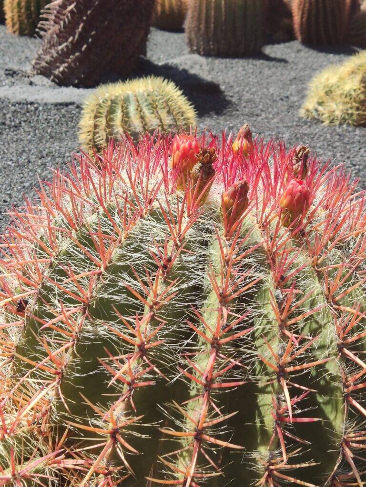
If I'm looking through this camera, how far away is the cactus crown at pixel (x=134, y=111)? 2.72 m.
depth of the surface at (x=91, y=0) 3.38 m.
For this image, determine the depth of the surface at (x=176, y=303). 1.59 m.
